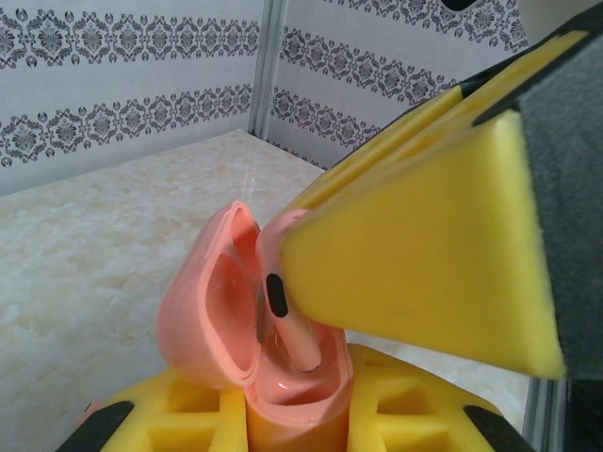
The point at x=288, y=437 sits 6.3 cm from the camera.
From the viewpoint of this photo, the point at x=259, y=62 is 85.6 cm away.
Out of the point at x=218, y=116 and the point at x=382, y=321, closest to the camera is the point at x=382, y=321.
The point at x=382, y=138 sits 9.5 cm from the camera.
